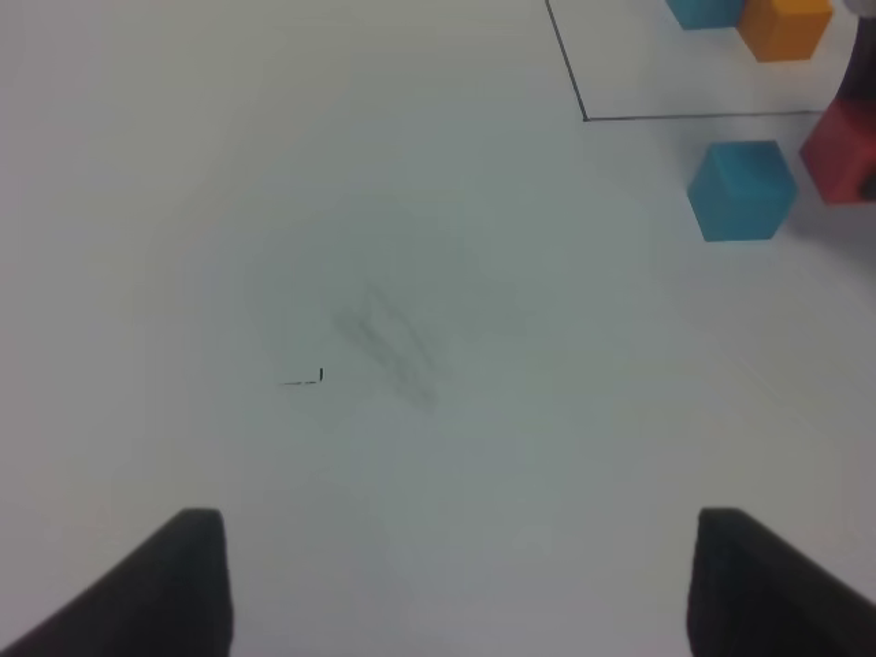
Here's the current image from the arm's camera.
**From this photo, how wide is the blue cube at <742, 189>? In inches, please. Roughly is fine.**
2 inches

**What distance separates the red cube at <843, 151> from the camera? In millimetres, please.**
402 millimetres

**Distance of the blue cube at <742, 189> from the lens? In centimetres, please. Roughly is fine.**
43 centimetres

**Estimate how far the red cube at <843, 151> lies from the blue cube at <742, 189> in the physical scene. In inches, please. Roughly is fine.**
2 inches

